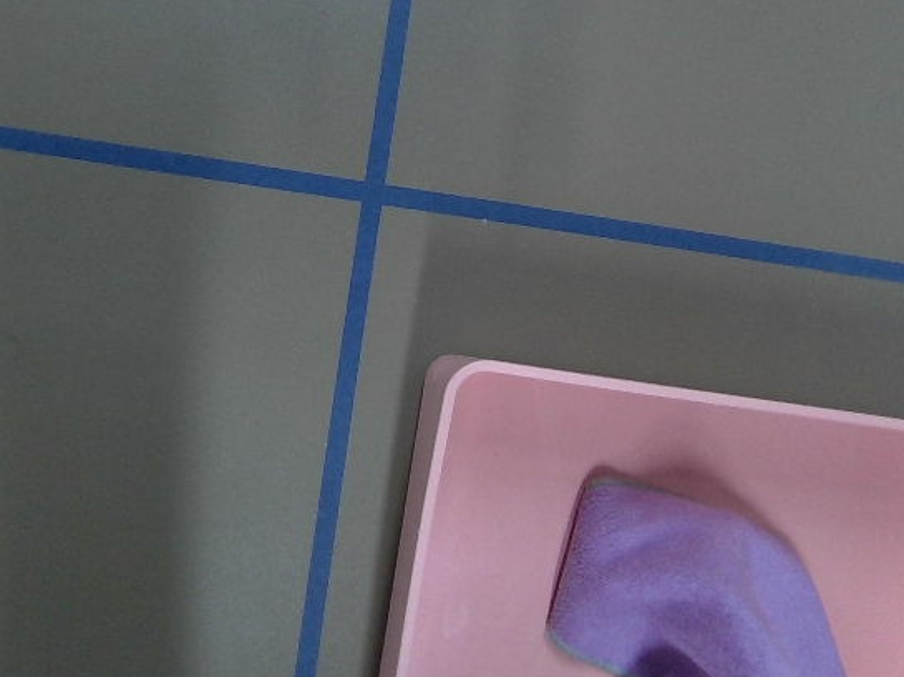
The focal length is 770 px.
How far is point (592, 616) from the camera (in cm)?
37.5
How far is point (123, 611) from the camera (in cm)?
36.6
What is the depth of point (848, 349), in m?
0.405
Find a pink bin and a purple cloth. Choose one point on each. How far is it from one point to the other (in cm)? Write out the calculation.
Pink bin: at (510, 437), depth ≈ 38.4 cm
Purple cloth: at (675, 591), depth ≈ 35.6 cm
Difference in the image plane ≈ 9.9 cm
Depth difference = 38.4 - 35.6 = 2.8 cm
Total distance = √(difference in the image plane² + depth difference²) = √(9.9² + 2.8²) = 10.3 cm
